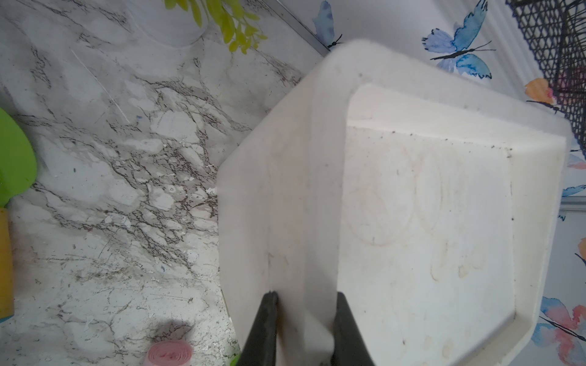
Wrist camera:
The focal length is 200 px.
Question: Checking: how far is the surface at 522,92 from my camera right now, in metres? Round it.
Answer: 0.38 m

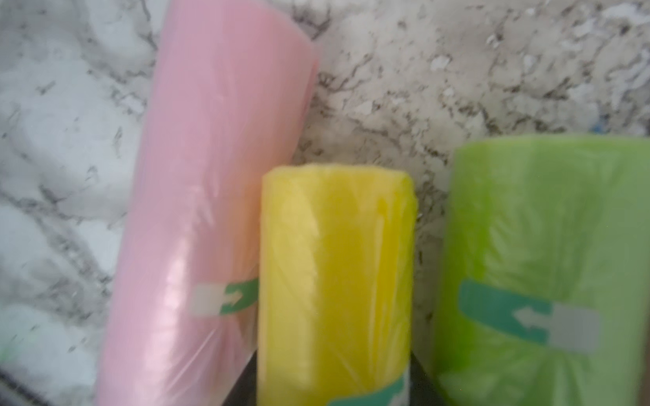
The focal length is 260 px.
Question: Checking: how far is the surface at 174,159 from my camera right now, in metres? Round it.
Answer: 0.08 m

